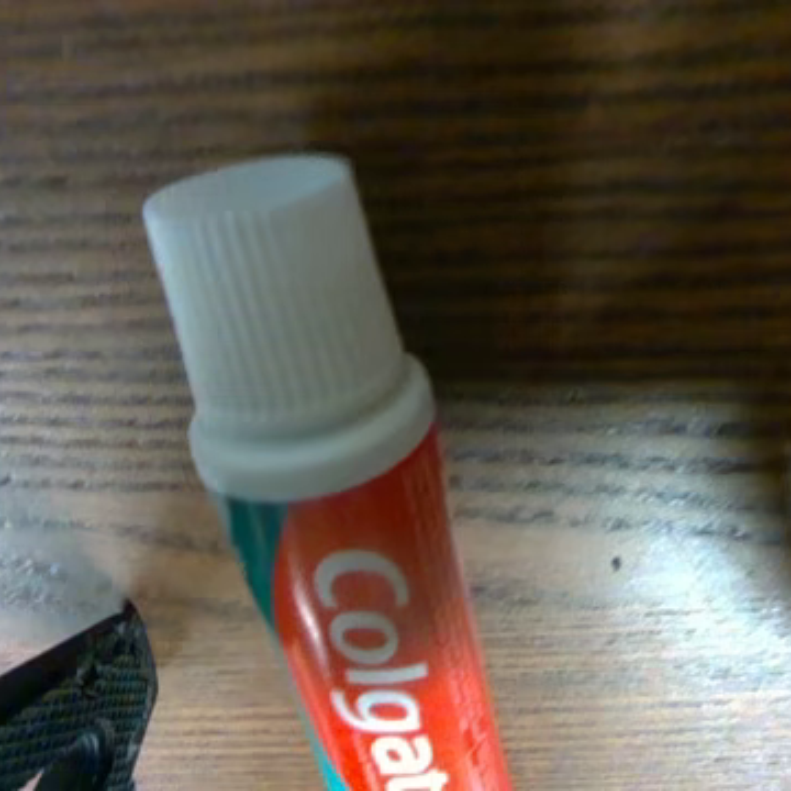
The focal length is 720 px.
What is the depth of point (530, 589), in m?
0.09
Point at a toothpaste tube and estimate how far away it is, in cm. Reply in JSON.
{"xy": [315, 451], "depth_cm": 5.8}
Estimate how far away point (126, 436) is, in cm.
8.0
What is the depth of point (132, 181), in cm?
6.6
